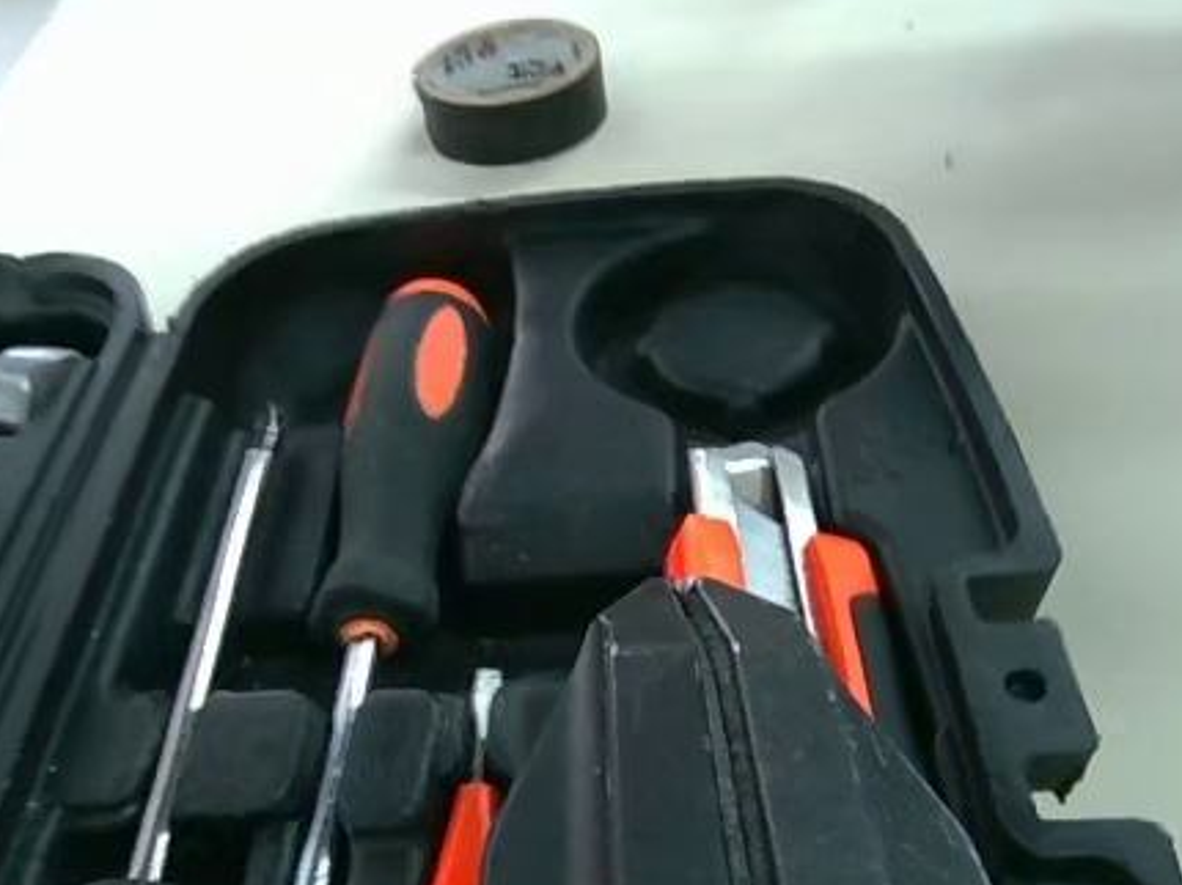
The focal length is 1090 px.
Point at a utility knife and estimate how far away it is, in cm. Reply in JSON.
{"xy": [749, 534], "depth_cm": 15.7}
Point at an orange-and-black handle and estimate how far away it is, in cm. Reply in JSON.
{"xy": [399, 446], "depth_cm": 17.9}
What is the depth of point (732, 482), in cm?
16.7
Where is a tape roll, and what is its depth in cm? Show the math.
Position in the image: (509, 89)
Edges: (421, 110), (604, 73)
Apparent size = sqrt((604 - 421)**2 + (110 - 73)**2) = 187 px
Real size ~ 5.1 cm
Distance from the camera = focal length * real size / apparent size = 1090 * 5.1 / 187 = 29.7 cm
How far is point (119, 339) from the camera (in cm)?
20.6
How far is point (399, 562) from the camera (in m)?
0.165
